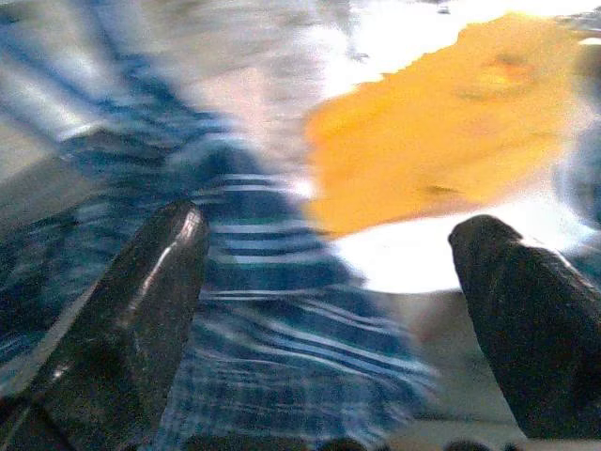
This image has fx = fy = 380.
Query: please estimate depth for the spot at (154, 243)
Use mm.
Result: approx. 76mm
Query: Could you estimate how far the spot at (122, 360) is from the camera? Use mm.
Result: approx. 60mm
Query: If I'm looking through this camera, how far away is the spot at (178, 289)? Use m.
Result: approx. 0.082m
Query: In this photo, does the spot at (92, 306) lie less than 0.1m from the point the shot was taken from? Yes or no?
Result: yes
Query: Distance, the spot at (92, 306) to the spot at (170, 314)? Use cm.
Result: approx. 1.7cm
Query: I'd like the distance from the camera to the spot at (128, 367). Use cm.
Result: approx. 6.2cm
